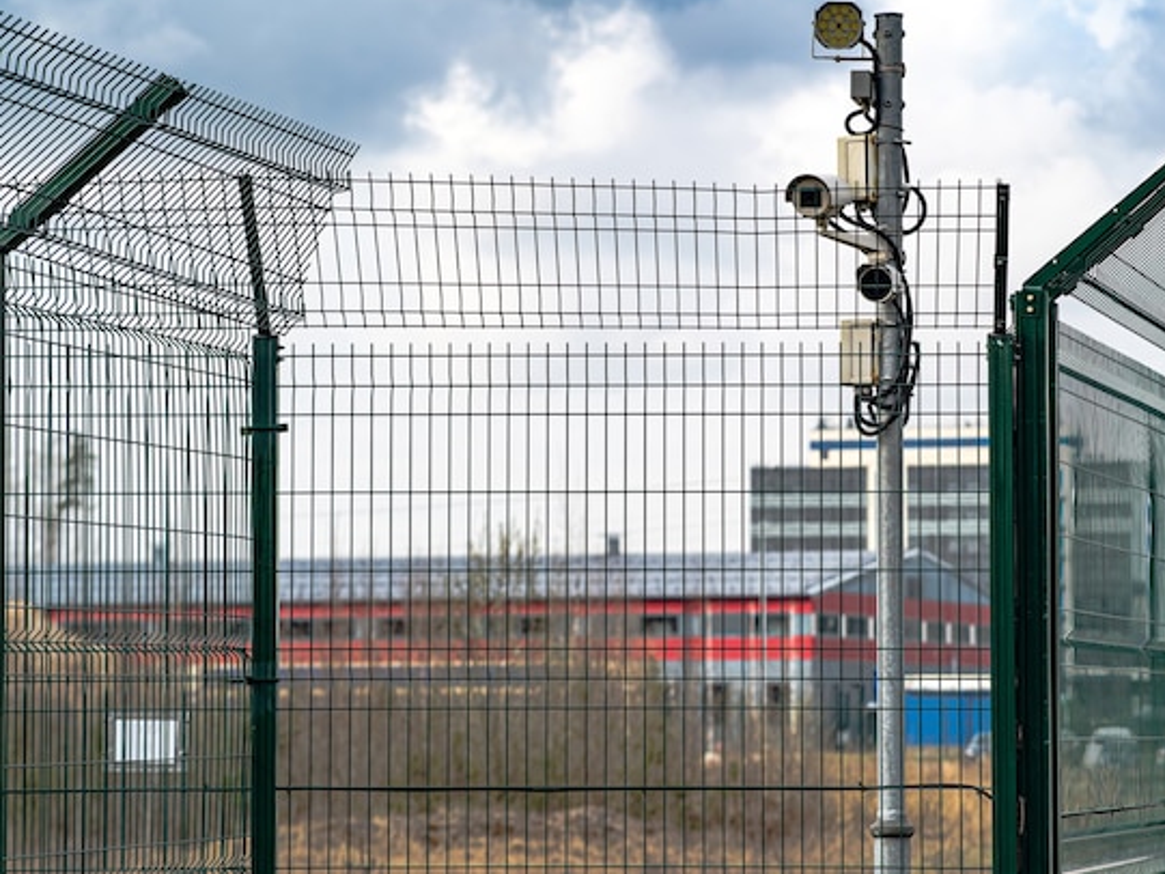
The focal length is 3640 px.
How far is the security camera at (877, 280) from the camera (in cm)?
1495.7
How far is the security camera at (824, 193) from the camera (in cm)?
1557.4
